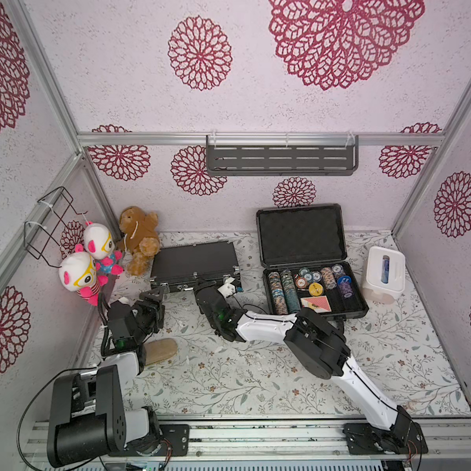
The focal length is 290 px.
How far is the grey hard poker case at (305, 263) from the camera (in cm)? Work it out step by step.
Edge pixels: (261, 266), (349, 260)
Physical size ≈ 33.4 cm
Apparent size = sqrt((349 - 261)^2 + (266 - 260)^2) = 88 px
Distance = focal length * physical size / apparent size = 290 * 33.4 / 88 = 110.1 cm
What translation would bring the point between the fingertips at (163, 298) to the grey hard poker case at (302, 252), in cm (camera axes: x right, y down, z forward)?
46.8, -14.5, 18.4
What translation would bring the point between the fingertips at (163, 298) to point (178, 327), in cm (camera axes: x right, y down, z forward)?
3.3, 10.5, 6.3
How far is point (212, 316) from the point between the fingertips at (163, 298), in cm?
21.5
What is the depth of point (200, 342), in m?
0.935
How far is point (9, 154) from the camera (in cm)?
69.7
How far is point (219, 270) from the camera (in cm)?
104.3
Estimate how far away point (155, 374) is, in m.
0.867
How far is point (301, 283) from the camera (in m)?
1.044
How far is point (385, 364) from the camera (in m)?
0.889
